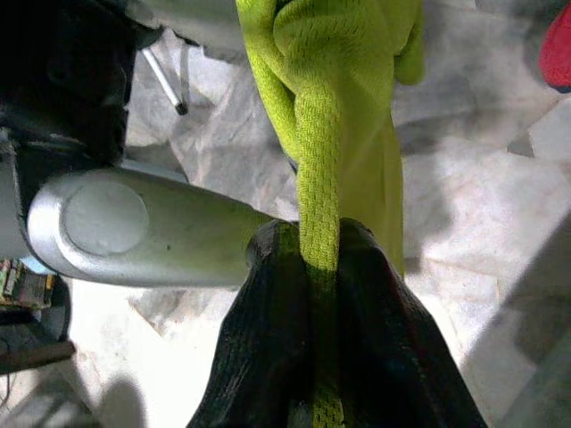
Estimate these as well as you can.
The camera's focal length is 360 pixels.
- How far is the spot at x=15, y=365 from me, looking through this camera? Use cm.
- ~100.1 centimetres
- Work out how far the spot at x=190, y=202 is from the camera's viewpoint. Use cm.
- ~25.6 centimetres
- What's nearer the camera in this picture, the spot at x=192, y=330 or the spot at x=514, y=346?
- The spot at x=514, y=346
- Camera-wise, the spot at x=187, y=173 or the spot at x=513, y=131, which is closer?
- The spot at x=513, y=131
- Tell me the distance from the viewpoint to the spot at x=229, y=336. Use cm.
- ~6.0 centimetres
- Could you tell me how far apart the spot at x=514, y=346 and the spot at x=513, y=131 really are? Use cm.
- ~43.8 centimetres
